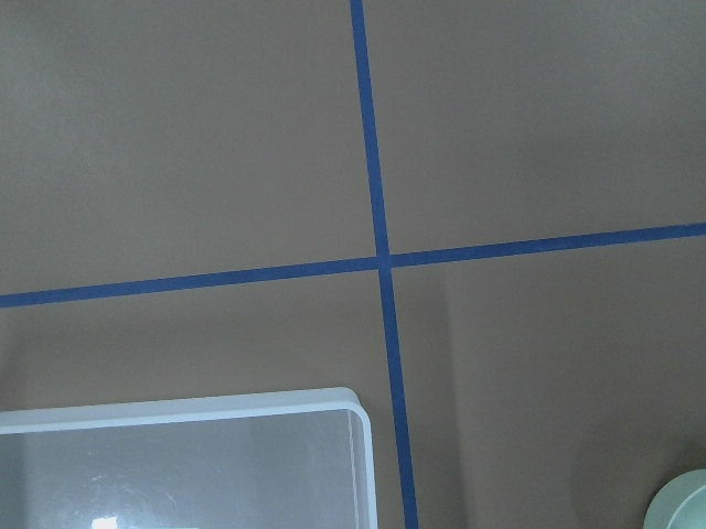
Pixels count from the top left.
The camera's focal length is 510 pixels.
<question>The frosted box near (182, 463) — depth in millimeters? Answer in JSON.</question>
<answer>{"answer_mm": 389}</answer>
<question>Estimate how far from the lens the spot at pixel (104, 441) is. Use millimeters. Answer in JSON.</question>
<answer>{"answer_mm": 392}</answer>
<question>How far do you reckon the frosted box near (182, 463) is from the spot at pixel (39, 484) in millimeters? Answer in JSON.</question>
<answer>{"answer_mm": 112}</answer>
